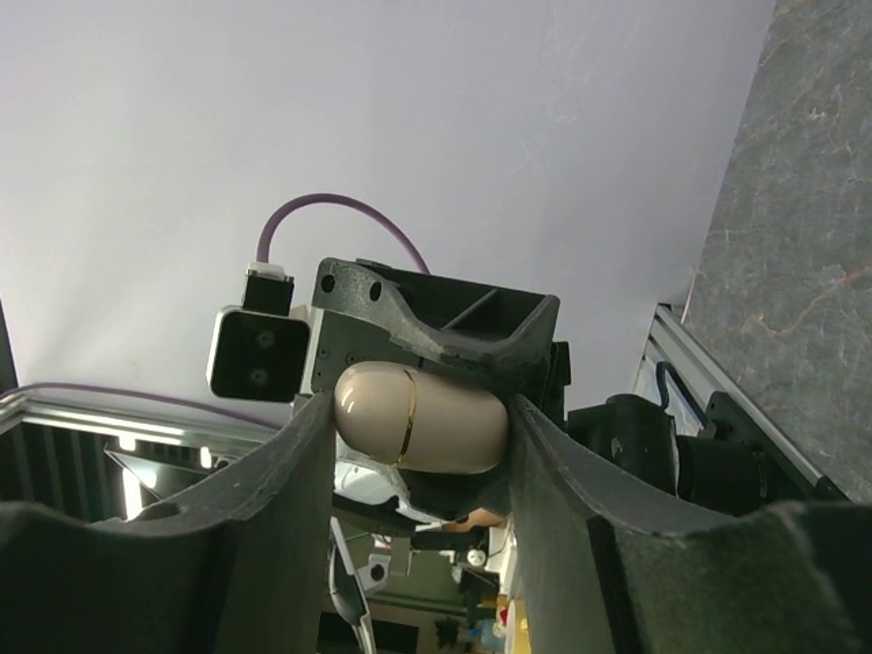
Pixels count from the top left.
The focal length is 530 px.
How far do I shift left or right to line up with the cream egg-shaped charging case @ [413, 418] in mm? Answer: 3 mm to the left
